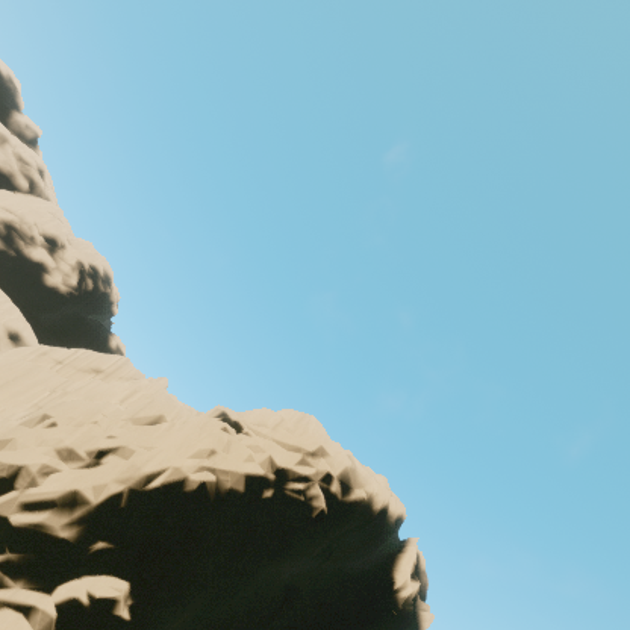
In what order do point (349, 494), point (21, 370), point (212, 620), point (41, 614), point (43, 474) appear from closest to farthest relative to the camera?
point (41, 614) < point (43, 474) < point (212, 620) < point (349, 494) < point (21, 370)

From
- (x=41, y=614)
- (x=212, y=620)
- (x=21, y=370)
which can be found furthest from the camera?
(x=21, y=370)

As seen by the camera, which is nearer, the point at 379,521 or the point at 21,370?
the point at 379,521

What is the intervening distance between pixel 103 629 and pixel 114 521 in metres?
3.11

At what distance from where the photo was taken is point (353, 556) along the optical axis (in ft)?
69.5

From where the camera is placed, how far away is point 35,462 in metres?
15.3

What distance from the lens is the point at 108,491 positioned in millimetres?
14713

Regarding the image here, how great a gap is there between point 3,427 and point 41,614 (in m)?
7.60

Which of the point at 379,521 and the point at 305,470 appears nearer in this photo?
the point at 305,470

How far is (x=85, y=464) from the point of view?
15811 mm

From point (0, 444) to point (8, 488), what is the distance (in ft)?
7.71

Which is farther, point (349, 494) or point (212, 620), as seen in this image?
point (349, 494)

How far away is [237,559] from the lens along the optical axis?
53.4ft

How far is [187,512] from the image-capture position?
15.0 metres

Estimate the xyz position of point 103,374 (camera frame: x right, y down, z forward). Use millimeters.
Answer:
(-17166, 4915, 37169)

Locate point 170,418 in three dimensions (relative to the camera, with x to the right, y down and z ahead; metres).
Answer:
(-6.30, 4.52, 19.92)

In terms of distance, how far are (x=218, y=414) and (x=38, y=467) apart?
7154 mm

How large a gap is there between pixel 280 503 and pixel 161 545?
5.11 meters

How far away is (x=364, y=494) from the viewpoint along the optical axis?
20.1m

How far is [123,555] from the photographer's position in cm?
1391

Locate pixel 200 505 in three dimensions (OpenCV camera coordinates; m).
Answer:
(-3.86, 6.38, 15.22)

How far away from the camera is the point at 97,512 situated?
14.5 meters

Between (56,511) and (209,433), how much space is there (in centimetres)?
592
